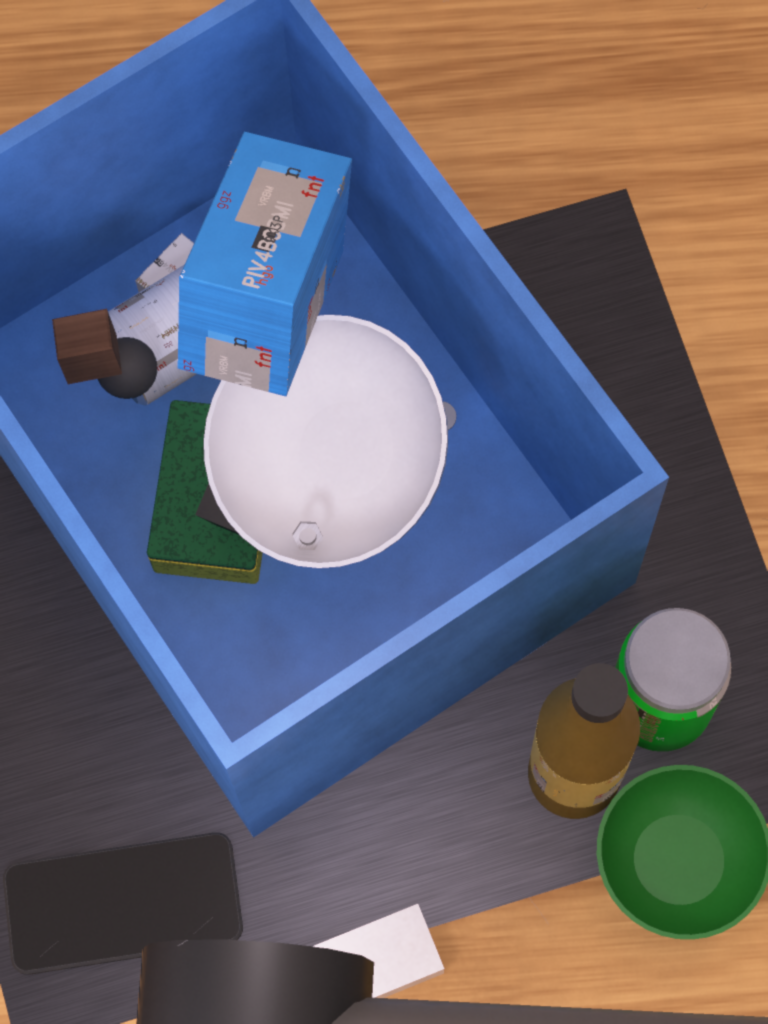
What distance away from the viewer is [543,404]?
4.769 feet

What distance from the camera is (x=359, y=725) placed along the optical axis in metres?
1.408

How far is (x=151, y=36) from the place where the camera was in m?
1.679

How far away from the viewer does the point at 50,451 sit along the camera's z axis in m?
1.582

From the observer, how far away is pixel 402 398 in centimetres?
144.8

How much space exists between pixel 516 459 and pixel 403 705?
0.221m

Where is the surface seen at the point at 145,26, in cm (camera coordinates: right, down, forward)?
(-17.0, -34.6, 168.2)

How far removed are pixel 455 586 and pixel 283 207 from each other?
0.308 metres

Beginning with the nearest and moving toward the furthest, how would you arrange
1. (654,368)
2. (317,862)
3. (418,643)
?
(418,643) → (317,862) → (654,368)

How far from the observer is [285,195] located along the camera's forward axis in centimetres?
137.4

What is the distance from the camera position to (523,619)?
143.4cm

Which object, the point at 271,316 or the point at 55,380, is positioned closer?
the point at 271,316

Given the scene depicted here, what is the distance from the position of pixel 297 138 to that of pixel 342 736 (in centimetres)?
45.4

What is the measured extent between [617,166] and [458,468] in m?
0.250

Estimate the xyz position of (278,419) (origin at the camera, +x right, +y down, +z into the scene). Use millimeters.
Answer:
(-66, -58, 1470)

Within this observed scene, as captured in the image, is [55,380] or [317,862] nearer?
[317,862]

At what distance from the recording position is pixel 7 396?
1.594 m
